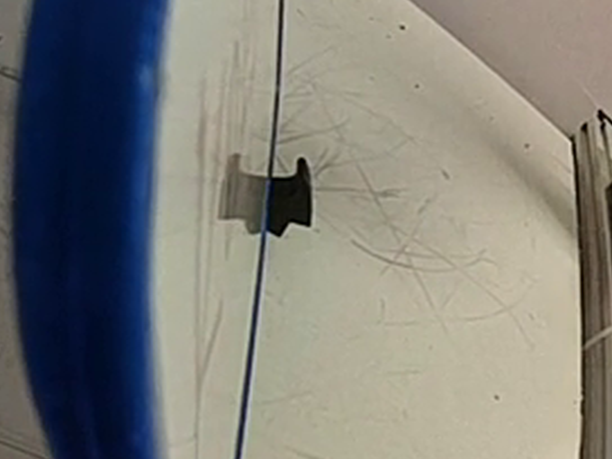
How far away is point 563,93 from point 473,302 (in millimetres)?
355

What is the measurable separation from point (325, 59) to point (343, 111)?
0.165ft

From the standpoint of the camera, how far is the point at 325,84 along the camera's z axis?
47.3 cm

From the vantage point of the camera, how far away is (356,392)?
326 mm

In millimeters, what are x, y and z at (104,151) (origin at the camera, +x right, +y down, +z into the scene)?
(-10, -4, 37)

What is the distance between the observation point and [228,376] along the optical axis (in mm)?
289

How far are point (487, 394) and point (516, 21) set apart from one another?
41.2cm

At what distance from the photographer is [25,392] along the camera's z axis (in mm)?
232

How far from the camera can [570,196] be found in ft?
1.992

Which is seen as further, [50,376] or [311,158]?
[311,158]

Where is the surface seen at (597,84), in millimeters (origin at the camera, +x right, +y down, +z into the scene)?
(279, -130, 685)

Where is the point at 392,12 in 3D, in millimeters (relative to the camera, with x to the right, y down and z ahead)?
(75, -178, 619)

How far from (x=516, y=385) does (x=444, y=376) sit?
58mm

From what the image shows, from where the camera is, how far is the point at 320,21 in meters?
0.528

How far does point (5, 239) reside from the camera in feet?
0.854

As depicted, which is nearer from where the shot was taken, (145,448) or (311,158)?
(145,448)

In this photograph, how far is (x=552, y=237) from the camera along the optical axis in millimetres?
537

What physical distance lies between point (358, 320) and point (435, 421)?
0.195ft

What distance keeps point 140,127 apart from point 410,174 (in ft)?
1.434

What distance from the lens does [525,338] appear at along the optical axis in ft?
1.423
